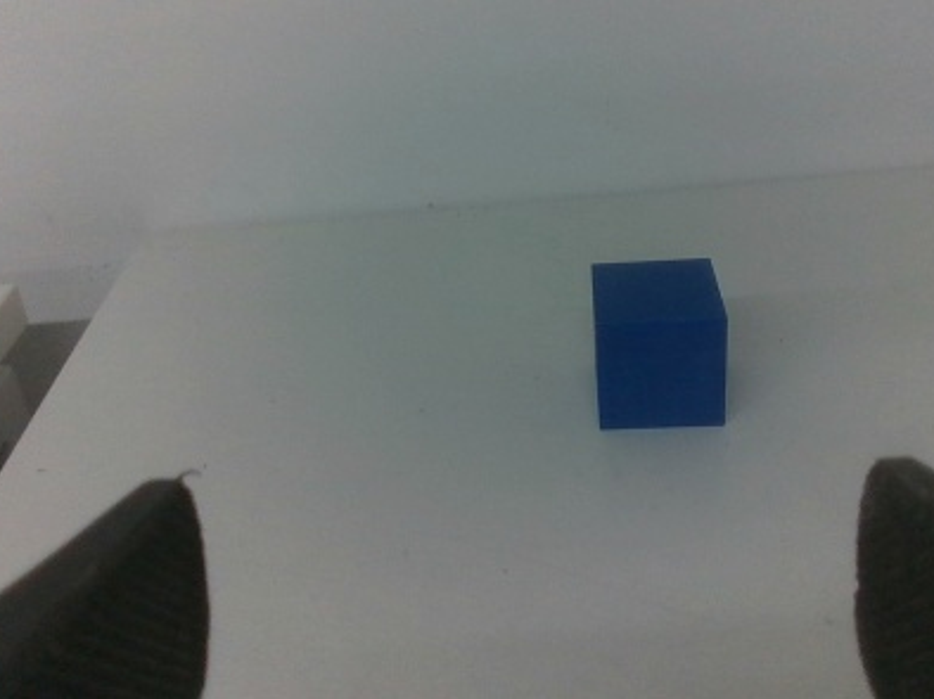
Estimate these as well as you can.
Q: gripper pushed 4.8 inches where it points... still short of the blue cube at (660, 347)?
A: Yes
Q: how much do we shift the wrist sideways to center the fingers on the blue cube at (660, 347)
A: Close to 5.9 centimeters right.
